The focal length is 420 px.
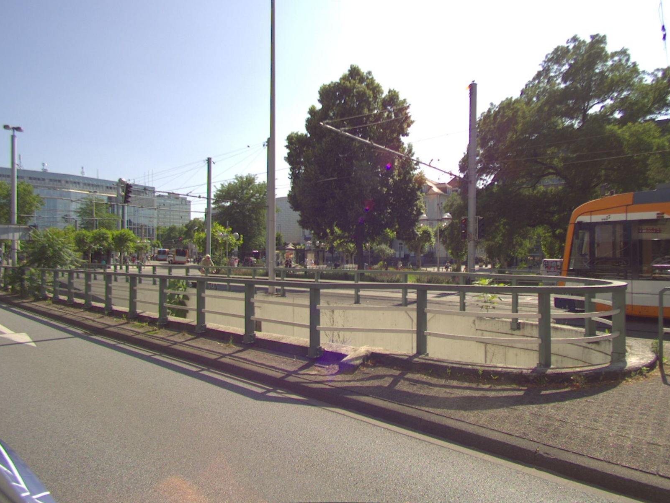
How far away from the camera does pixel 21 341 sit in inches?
329

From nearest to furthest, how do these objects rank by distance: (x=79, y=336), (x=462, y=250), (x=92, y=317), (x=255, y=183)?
(x=79, y=336), (x=92, y=317), (x=462, y=250), (x=255, y=183)

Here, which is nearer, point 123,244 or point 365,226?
point 365,226

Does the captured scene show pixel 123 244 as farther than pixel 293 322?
Yes

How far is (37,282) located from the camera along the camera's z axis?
54.2 feet

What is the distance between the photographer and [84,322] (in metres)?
10.3

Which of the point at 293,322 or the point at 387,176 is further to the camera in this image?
the point at 387,176

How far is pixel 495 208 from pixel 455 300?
1865 cm

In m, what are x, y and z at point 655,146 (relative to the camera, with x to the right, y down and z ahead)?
(20.07, -6.35, 25.93)

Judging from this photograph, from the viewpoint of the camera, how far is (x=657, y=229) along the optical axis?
9.98 metres

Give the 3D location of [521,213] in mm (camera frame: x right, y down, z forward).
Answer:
(14643, -2923, 32563)

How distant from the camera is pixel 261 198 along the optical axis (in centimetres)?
6971

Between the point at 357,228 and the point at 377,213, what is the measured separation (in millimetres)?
3430

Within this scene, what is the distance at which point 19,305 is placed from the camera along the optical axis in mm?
14601

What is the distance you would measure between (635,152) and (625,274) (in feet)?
68.3

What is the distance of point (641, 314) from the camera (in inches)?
400

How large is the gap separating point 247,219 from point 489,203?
45.8 m

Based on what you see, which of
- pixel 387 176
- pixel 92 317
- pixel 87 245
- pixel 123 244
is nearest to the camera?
pixel 92 317

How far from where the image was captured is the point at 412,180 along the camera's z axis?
29.5m

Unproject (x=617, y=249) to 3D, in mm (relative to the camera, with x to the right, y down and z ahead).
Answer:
(7162, -55, 10509)

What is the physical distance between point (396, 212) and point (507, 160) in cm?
1419

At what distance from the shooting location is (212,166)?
35.7 m

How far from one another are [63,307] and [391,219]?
2088 centimetres
